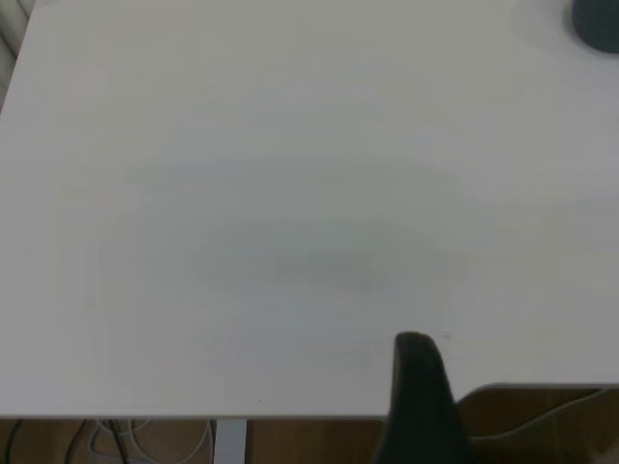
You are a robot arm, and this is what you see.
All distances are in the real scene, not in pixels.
Kindly provide the distance between point (85, 366) and point (80, 304). Reply in plain English.
Answer: ~2.1 inches
What's the camera's distance to point (80, 304)? Reply in plain English.
Answer: Roughly 20.1 inches.
How far away does point (545, 101) sit from the point where this was shot? Reply in plain English.
Answer: 22.6 inches from the camera.
Estimate the distance that separates point (498, 441) and point (545, 101). Reply in plain English.
Answer: Roughly 39.6 inches.
How distant is point (539, 414) from point (501, 118)? Reply in plain English.
Answer: Approximately 40.4 inches.
